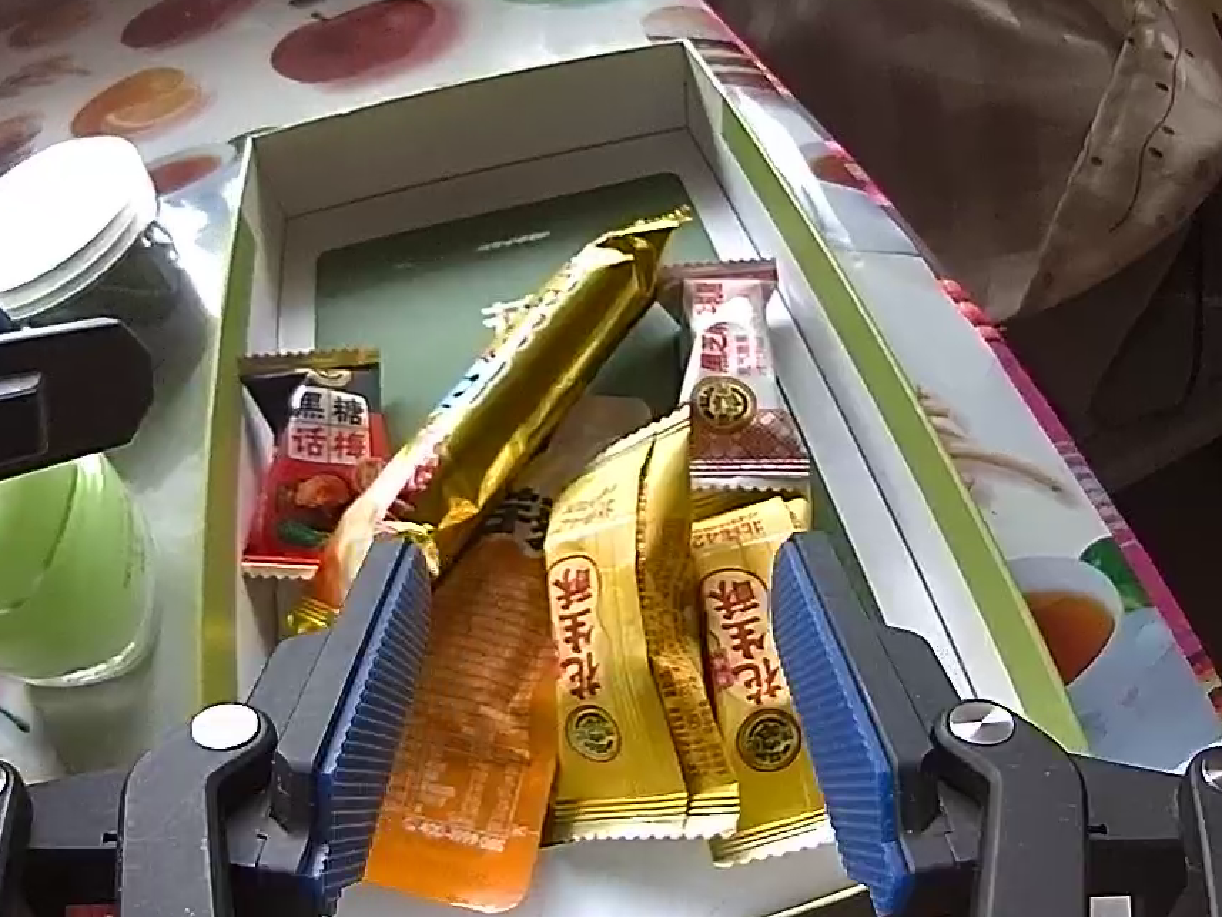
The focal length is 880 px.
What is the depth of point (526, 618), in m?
0.173
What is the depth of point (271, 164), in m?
0.269
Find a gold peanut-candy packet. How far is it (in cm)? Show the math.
Position in the image: (512, 395)
Edges: (453, 388), (534, 456)
Span in the image = √((534 − 453)² + (456 − 388)²) = 106 px
Actual span ≈ 2.3 cm
Depth = focal length × actual span / span in the image = 880 × 2.3 / 106 = 19.1 cm
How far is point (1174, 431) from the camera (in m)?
0.564
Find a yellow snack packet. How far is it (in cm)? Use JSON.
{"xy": [782, 807], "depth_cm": 13.4}
